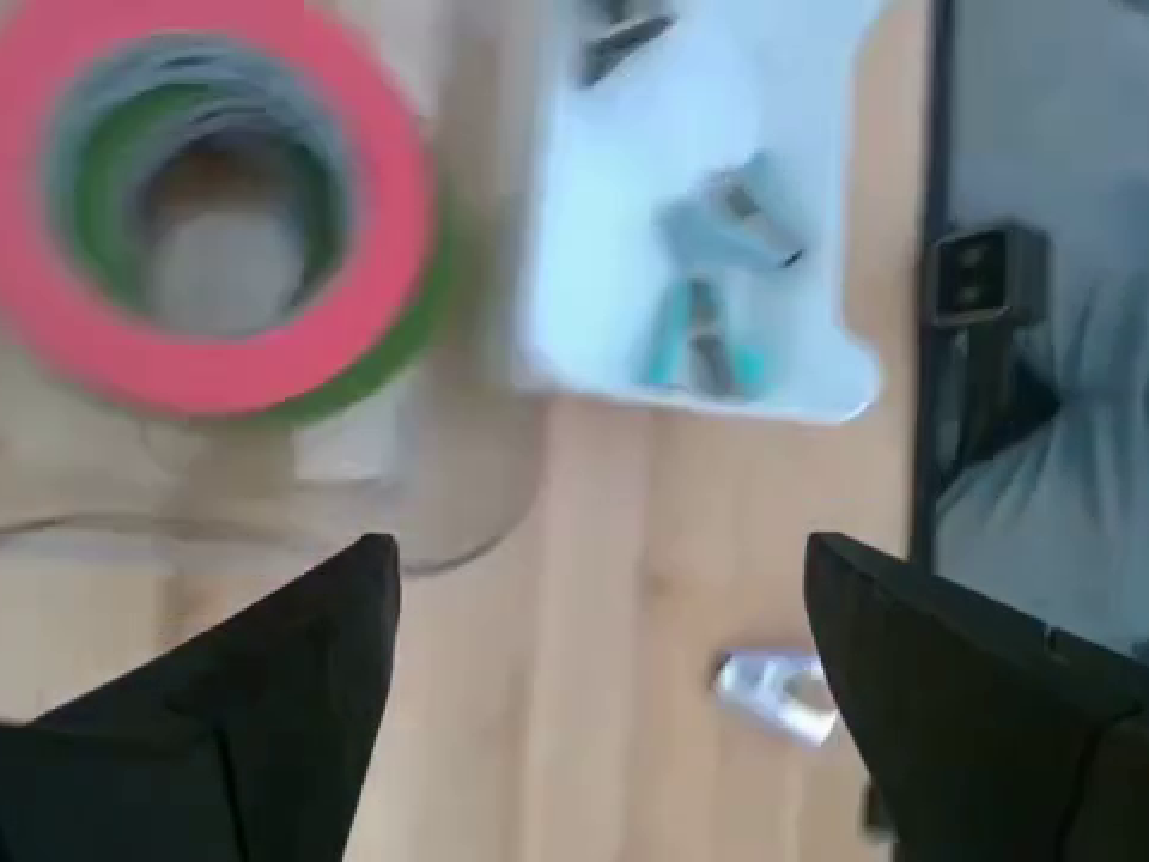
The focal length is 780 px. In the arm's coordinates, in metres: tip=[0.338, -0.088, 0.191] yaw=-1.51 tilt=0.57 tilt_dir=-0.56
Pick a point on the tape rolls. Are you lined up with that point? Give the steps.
Tape rolls: at (190, 216)
Going straight down, the gripper lands at: (390, 544)
Gap right in the picture ≈ -0.072 m
Gap up in the picture ≈ 0.112 m
Picture right, in the arm's axes = (cos(yaw), sin(yaw)) = (cos(-1.51), sin(-1.51)) = (0.061, -0.998)
Picture up, in the arm's axes = (-sin(yaw), cos(yaw)) = (0.998, 0.061)
Move = gap right * picture right + gap up * picture up = -0.072 * (0.061, -0.998) + 0.112 * (0.998, 0.061) = (0.107, 0.079) m
New position = tip + move = (0.338, -0.088) + (0.107, 0.079) = (0.445, -0.009) m
Distance to move = sqrt(0.107^2 + 0.079^2) = 0.133 m
Lined up (within 0.02 m)? 0.133 >= 0.02, so no
